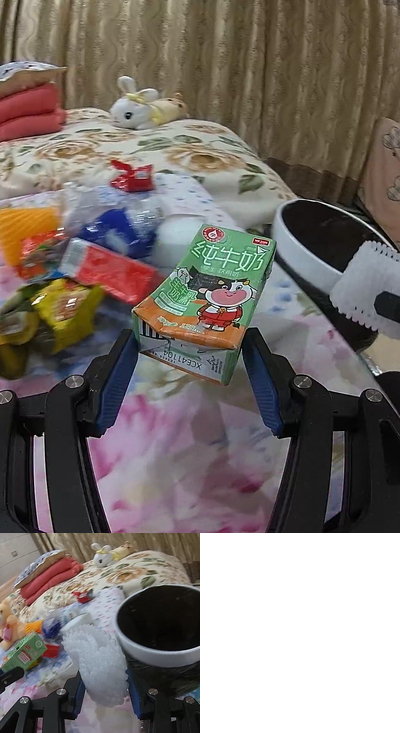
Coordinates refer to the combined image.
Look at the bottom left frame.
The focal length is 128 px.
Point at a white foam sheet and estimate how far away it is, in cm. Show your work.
Pixel: (101, 665)
Endpoints: (81, 675), (123, 653)
Size in pixels = sqrt((123 - 81)^2 + (675 - 653)^2) = 47 px
Real size ≈ 3.8 cm
Depth = focal length * real size / size in pixels = 128 * 3.8 / 47 = 10.3 cm
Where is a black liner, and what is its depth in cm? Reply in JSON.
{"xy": [169, 638], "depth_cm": 28.4}
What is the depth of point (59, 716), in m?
0.054
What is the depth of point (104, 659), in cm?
9.6
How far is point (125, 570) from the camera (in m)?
0.501
